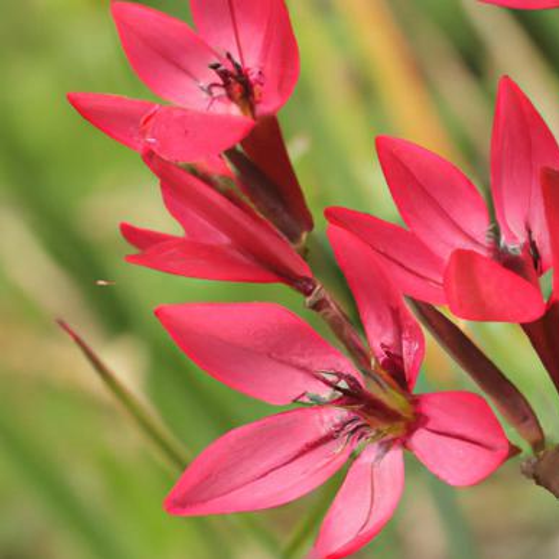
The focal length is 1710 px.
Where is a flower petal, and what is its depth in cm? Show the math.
Location: (254, 348)
Opposite edges: (156, 315), (358, 380)
Apparent size = sqrt((358 - 156)^2 + (380 - 315)^2) = 212 px
True size ≈ 3.0 cm
Depth = focal length * true size / apparent size = 1710 * 3.0 / 212 = 24.2 cm
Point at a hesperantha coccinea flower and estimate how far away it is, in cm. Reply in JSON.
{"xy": [506, 246], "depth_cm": 23.9}
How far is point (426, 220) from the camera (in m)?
0.24
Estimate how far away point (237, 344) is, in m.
0.24
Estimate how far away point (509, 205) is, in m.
0.24
